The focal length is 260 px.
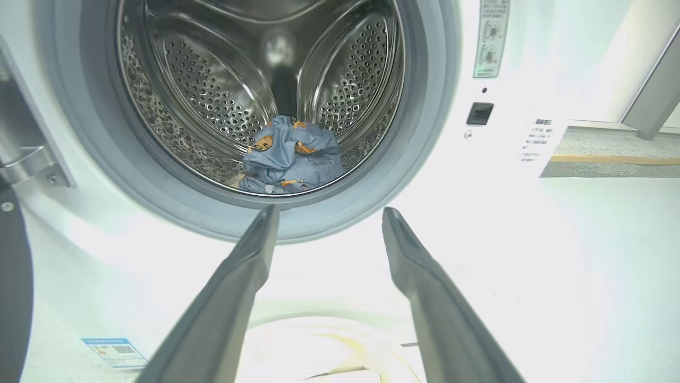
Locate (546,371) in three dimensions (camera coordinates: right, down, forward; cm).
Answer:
(41.9, 36.9, 49.7)

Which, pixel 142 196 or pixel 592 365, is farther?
pixel 592 365

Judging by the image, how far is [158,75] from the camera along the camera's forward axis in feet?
1.599

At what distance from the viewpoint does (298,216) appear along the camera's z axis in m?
0.322

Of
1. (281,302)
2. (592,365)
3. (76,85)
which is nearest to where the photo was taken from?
(76,85)

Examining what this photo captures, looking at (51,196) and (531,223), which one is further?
(531,223)

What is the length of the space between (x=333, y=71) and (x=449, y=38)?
0.374 metres

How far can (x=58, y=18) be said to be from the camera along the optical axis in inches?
6.33

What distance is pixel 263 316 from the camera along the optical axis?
37.3cm

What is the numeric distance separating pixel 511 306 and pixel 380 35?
67.1 cm

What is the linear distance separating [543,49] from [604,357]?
0.699 metres

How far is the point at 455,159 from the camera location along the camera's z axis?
278 mm

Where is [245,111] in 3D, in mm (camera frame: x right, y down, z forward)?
(-207, -167, 586)

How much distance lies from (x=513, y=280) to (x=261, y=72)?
794 millimetres

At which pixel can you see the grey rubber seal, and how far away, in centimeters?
(425,133), 25.0 centimeters

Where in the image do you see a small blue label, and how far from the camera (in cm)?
[109, 351], 40.1 cm

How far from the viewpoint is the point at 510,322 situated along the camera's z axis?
57.8cm

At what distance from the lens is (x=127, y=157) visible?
239 mm

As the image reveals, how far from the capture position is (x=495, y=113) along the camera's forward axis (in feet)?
0.817
